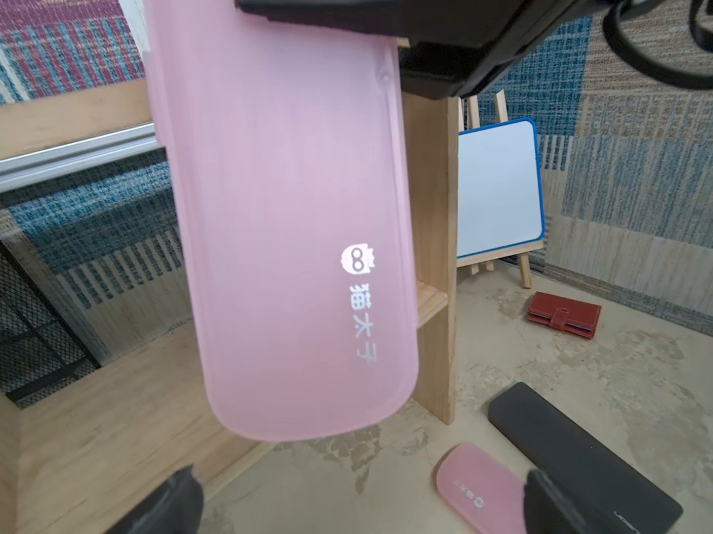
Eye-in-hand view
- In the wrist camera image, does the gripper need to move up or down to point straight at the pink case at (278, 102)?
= up
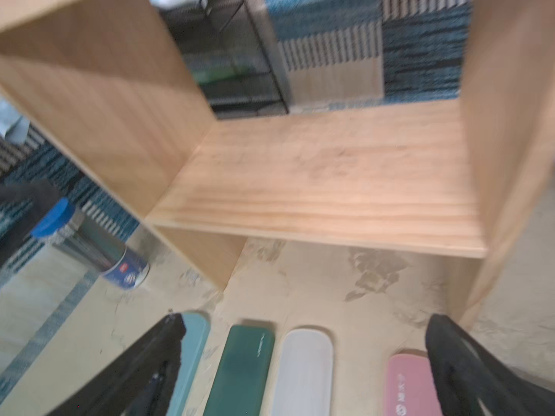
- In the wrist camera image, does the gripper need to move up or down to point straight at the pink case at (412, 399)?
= down
